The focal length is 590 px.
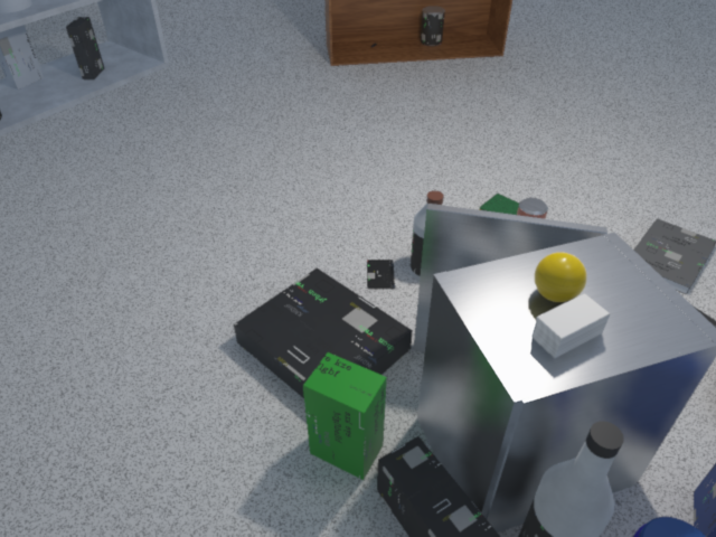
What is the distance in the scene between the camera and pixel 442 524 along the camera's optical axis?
720 mm

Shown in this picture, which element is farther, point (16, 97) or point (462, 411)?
point (16, 97)

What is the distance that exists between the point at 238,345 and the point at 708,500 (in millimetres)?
731

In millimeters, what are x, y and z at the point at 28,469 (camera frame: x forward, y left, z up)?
(862, 483, -294)

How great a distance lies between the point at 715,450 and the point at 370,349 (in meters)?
0.53

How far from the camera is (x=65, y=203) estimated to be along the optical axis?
135.7cm

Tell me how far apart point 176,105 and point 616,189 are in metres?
1.21

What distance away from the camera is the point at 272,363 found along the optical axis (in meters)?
0.97

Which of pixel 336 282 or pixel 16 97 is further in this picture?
pixel 16 97

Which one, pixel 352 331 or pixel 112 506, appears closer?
pixel 112 506

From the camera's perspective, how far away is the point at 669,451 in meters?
0.89

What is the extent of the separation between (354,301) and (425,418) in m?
0.26

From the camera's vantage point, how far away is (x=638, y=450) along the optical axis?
766 mm

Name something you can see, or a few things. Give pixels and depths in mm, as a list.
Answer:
- card [380, 274]: 1174 mm

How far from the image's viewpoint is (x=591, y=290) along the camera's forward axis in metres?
0.70

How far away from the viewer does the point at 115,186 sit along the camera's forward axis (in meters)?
1.41

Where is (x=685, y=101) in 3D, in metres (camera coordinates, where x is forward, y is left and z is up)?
(1.719, -0.935, 0.478)

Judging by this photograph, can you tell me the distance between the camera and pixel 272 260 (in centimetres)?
120.8
